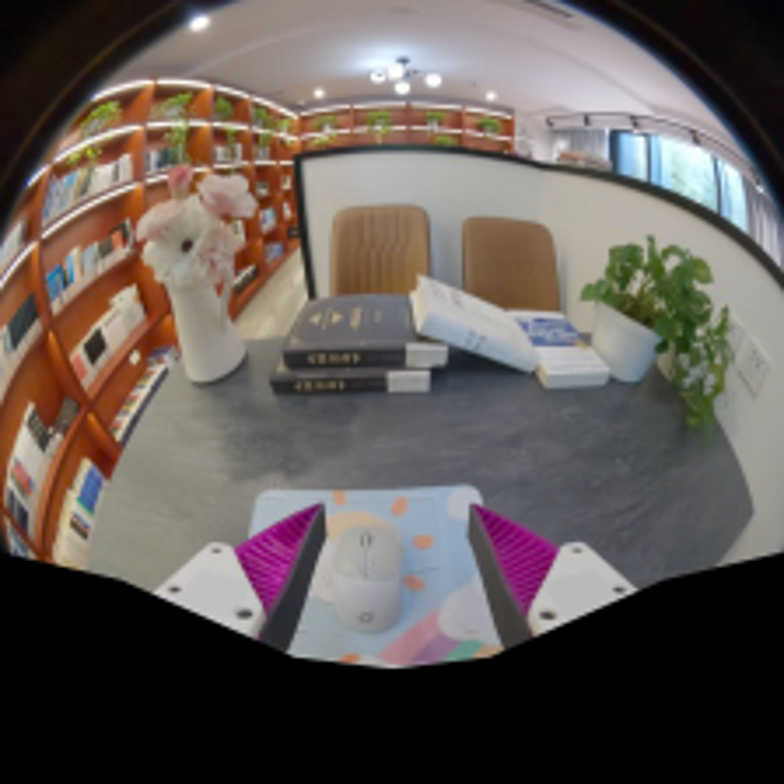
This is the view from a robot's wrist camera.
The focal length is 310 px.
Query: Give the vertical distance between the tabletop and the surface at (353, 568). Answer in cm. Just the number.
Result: 3.2
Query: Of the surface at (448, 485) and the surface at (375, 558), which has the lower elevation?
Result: surface at (448, 485)
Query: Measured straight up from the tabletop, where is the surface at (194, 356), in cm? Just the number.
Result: 5.4
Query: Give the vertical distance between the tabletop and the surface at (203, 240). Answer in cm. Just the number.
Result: 24.6
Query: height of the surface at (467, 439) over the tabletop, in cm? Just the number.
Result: 0.0
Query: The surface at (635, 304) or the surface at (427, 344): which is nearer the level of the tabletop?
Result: surface at (427, 344)
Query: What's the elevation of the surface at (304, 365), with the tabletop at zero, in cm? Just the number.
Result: 4.0
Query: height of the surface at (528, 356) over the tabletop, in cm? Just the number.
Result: 3.4
